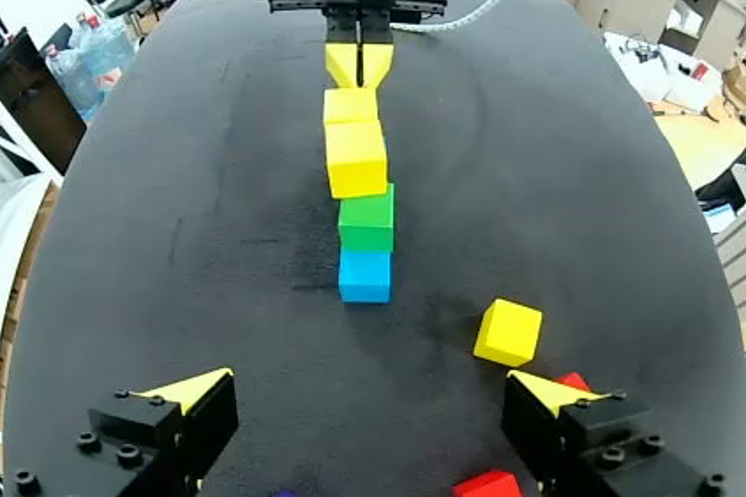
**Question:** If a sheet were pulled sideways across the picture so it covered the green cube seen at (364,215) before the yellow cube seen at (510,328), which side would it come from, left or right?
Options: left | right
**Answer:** left

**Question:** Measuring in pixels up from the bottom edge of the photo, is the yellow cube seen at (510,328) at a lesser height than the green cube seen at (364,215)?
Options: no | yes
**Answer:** yes

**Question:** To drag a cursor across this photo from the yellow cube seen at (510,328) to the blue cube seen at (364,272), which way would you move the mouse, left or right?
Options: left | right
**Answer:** left

